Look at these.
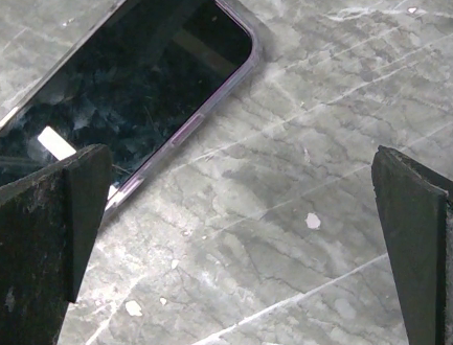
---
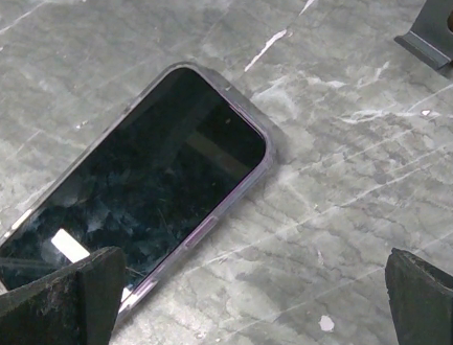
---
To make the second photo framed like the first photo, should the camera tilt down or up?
Down

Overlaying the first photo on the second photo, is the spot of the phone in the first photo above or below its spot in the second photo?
Above

